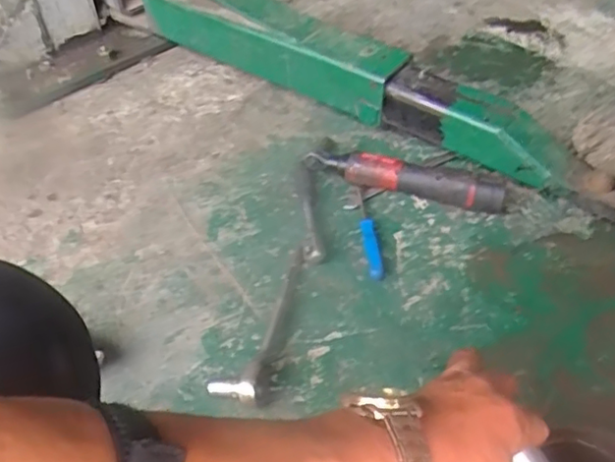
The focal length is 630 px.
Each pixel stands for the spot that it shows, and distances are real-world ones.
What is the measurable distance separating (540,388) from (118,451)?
1.890 ft

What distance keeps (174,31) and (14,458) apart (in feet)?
3.532

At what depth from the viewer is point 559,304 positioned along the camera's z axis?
2.561 feet

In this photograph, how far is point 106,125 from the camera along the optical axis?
1074 mm

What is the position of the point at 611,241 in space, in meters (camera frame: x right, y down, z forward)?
(0.407, 0.014, 0.847)

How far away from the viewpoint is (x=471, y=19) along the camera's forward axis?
4.078 ft

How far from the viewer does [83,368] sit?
320mm

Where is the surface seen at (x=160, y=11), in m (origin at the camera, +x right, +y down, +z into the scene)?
(-0.270, -0.403, 1.161)

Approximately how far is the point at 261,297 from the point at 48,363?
20.20 inches

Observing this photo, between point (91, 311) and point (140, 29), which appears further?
point (140, 29)

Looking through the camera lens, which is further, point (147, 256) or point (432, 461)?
point (147, 256)

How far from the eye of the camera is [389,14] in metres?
1.243

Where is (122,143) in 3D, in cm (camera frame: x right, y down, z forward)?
(-30.5, -14.5, 104.1)

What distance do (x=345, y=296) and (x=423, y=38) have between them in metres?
0.618

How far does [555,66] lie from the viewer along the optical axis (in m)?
1.113

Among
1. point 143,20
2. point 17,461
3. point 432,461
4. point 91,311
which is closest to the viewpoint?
point 17,461

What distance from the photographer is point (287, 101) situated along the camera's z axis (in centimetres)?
109.2

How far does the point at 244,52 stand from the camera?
1084 mm

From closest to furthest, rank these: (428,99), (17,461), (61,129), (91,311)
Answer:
(17,461), (91,311), (428,99), (61,129)

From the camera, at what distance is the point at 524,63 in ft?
3.702

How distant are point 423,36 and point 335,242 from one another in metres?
0.547

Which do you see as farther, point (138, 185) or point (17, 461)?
point (138, 185)

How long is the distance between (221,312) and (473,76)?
646 mm
